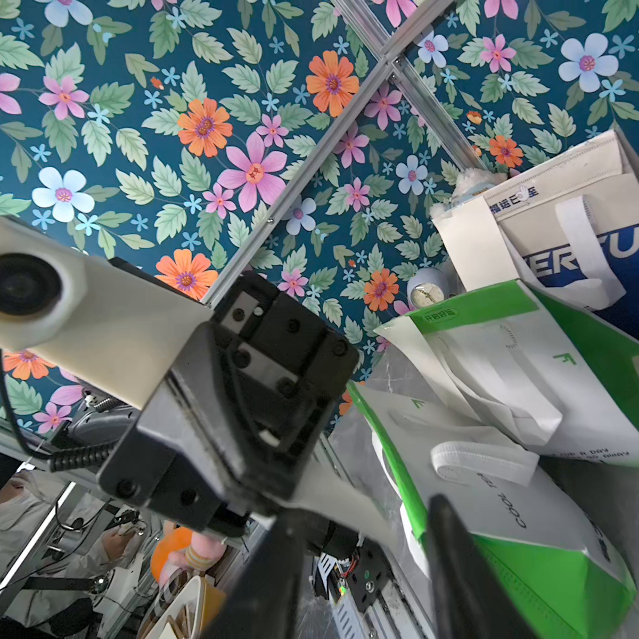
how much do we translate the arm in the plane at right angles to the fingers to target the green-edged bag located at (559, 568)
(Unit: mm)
right 162, down 213
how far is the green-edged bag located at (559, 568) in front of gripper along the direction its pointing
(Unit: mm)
109
